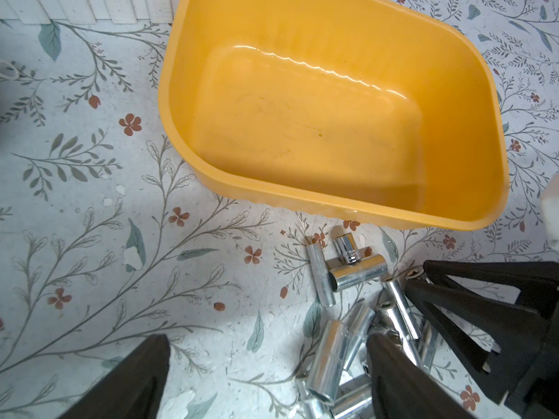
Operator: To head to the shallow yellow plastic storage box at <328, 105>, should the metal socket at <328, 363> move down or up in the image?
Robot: Up
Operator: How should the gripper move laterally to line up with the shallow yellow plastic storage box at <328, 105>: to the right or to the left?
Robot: Right
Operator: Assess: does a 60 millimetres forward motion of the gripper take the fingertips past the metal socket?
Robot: Yep
